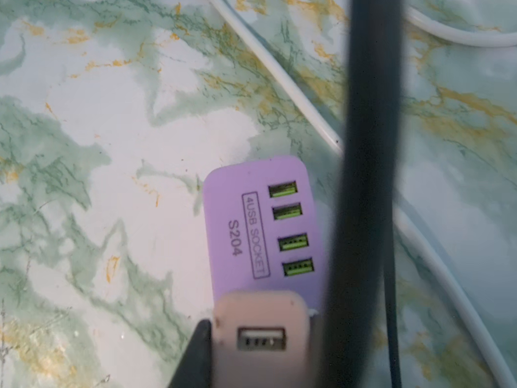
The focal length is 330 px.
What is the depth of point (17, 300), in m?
0.169
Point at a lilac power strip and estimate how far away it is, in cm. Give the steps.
Pixel: (264, 240)
Opposite edges: (208, 245), (319, 231)
Size in the image = sqrt((319 - 208)^2 + (245 - 231)^2) = 112 px
Actual size ≈ 4.6 cm
Distance from the camera = focal length * actual size / size in the image = 330 * 4.6 / 112 = 13.6 cm
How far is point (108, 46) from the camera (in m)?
0.220
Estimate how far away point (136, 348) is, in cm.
15.8
